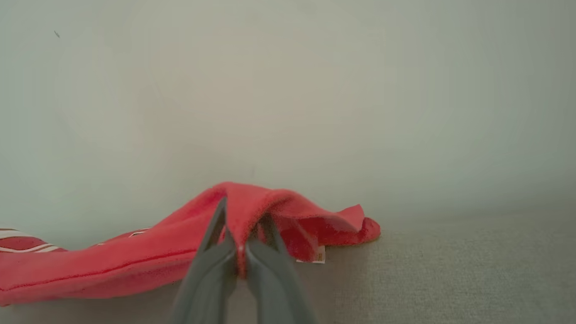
> For my depth test, please say which of point (335, 265) and point (107, 4) is the farther object.
A) point (107, 4)
B) point (335, 265)
A)
> depth of point (373, 68)
A) 230 cm
B) 33 cm
C) 63 cm
D) 120 cm
B)
> distance camera point (397, 263)
A) 10 cm
B) 20 cm
B)
> Can you tell how far point (485, 14) is from the camera?
A) 29 cm
B) 10 cm
C) 17 cm
D) 6 cm
A)
> Give me the range from the camera to point (444, 23).
A) 10 cm
B) 18 cm
C) 30 cm
D) 6 cm
C)
